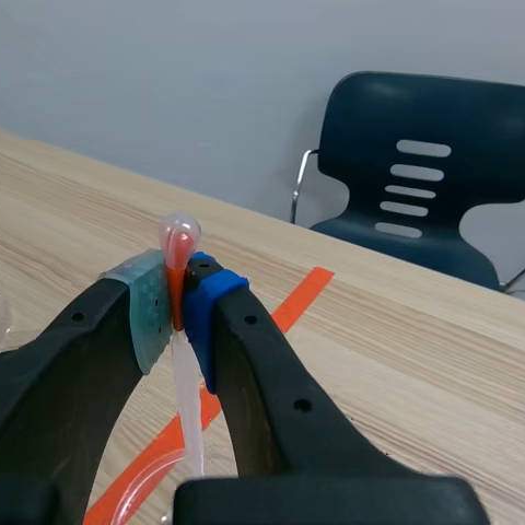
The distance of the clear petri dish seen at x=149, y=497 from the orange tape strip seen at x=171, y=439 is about 0.036 m.
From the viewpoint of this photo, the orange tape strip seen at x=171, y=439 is 0.253 m away.
